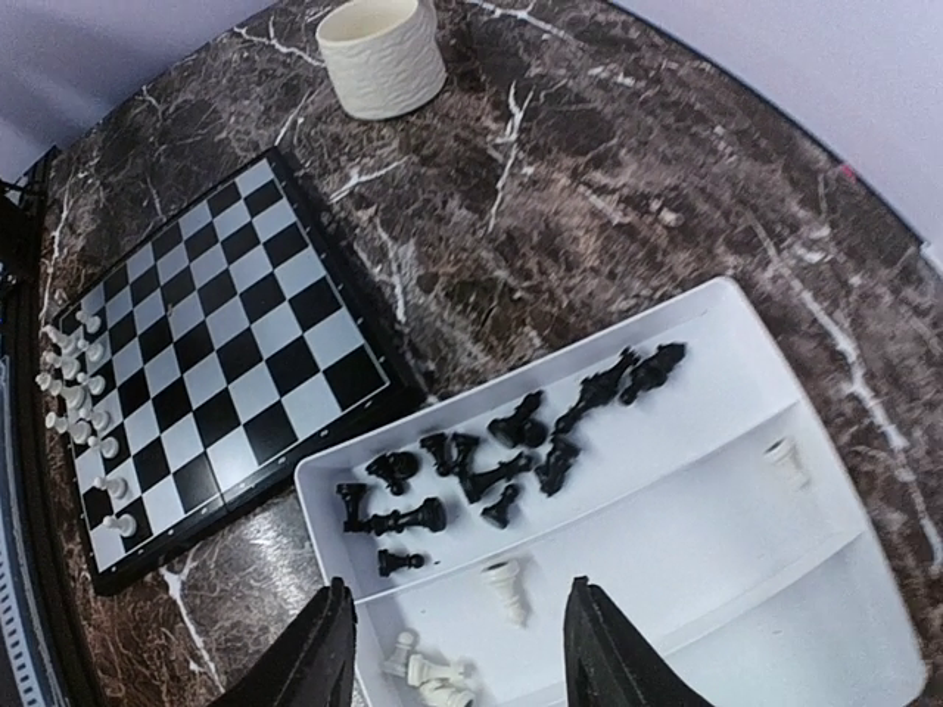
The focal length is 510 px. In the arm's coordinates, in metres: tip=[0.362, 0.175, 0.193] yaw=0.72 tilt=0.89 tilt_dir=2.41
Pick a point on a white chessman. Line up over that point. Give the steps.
White chessman: pixel (498, 575)
Where the gripper would land: (504, 589)
Offset right in the picture ≈ -0.003 m
Offset up in the picture ≈ 0.008 m
Picture right, in the arm's axes = (cos(yaw), sin(yaw)) = (cos(0.72), sin(0.72)) = (0.752, 0.659)
Picture up, in the arm's axes = (-sin(yaw), cos(yaw)) = (-0.659, 0.752)
Move = offset right × picture right + offset up × picture up = -0.003 × (0.752, 0.659) + 0.008 × (-0.659, 0.752) = (-0.008, 0.004) m
Target = tip + move = (0.362, 0.175) + (-0.008, 0.004) = (0.354, 0.179) m
Length of the move = √((-0.008)² + 0.004²) = 0.009 m
Lined up before the move (within 0.02 m)? 0.009 < 0.02, so yes
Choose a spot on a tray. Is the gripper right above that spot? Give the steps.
Tray: pixel (744, 563)
Where the gripper would land: (504, 589)
Offset right in the picture ≈ 0.131 m
Offset up in the picture ≈ 0.002 m
Picture right, in the arm's axes = (cos(yaw), sin(yaw)) = (cos(0.72), sin(0.72)) = (0.752, 0.659)
Picture up, in the arm's axes = (-sin(yaw), cos(yaw)) = (-0.659, 0.752)
Move = offset right × picture right + offset up × picture up = 0.131 × (0.752, 0.659) + 0.002 × (-0.659, 0.752) = (0.097, 0.088) m
Target = tip + move = (0.362, 0.175) + (0.097, 0.088) = (0.459, 0.263) m
Length of the move = √(0.097² + 0.088²) = 0.131 m
Lined up (within 0.02 m)? 0.131 ≥ 0.02, so no
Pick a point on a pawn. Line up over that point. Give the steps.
Pawn: pixel (388, 560)
Where the gripper would land: (504, 589)
Offset right in the picture ≈ -0.061 m
Offset up in the picture ≈ 0.015 m
Picture right, in the arm's axes = (cos(yaw), sin(yaw)) = (cos(0.72), sin(0.72)) = (0.752, 0.659)
Picture up, in the arm's axes = (-sin(yaw), cos(yaw)) = (-0.659, 0.752)
Move = offset right × picture right + offset up × picture up = -0.061 × (0.752, 0.659) + 0.015 × (-0.659, 0.752) = (-0.056, -0.029) m
Target = tip + move = (0.362, 0.175) + (-0.056, -0.029) = (0.306, 0.146) m
Length of the move = √((-0.056)² + (-0.029)²) = 0.063 m
Lined up before the move (within 0.02 m)? 0.063 ≥ 0.02, so no
